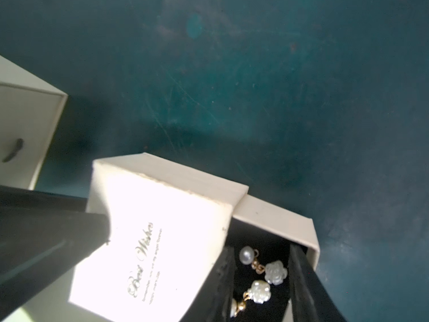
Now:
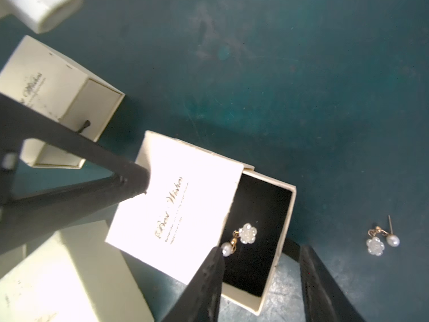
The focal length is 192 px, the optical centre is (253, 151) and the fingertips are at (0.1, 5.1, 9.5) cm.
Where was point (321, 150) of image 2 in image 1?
[334, 160]
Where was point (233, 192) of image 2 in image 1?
[221, 242]
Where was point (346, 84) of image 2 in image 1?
[368, 68]
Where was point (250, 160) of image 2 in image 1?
[242, 176]
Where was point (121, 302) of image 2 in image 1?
out of view
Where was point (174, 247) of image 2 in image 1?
[154, 307]
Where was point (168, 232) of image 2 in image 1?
[144, 290]
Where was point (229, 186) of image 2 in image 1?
[214, 234]
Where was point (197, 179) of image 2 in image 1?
[173, 226]
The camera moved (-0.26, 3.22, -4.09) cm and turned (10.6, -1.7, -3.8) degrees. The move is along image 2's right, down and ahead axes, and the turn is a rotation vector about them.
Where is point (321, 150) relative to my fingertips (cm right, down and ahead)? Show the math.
In image 1: (334, 160)
Lens distortion: small
Without the rotation = (334, 160) rotated by (-10.6, 1.7, 3.8) degrees = (341, 203)
Disparity in y = 203 - 150 = 53 px
Pixels from centre = 203 - 151 = 52 px
Depth = (focal length * move down - pixels from centre * move ahead) / disparity = (192 * 3.22 - 52 * (-4.09)) / 53 = (618.24 - (-212.68)) / 53 = 830.92 / 53 = 15.7 cm
Right of the camera = (x - centre x) * depth / focal length = (321 - 253) * 15.7 / 192 = 5.6 cm
Down from the camera = (y - centre y) * depth / focal length = (150 - 151) * 15.7 / 192 = -0.1 cm
Offset = (right, down, depth) - fingertips = (5.6, -0.1, 15.7) - (0.1, 5.1, 9.5) = (5.5, -5.2, 6.2) cm
Between the fingers? no
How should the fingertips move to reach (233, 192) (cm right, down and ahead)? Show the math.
In image 1: (221, 242)
Lens distortion: small
Without the rotation = (221, 242) rotated by (-10.6, 1.7, 3.8) degrees = (216, 287)
Disparity in y = 287 - 192 = 95 px
Pixels from centre = 287 - 151 = 136 px
Depth = (focal length * move down - pixels from centre * move ahead) / disparity = (192 * 3.22 - 136 * (-4.09)) / 95 = (618.24 - (-556.24)) / 95 = 1174.48 / 95 = 12.4 cm
Right of the camera ~ -1.2 cm
Down from the camera ~ 2.5 cm
Offset = (right, down, depth) - fingertips = (-1.2, 2.5, 12.4) - (0.1, 5.1, 9.5) = (-1.3, -2.6, 2.9) cm
Between the fingers? no
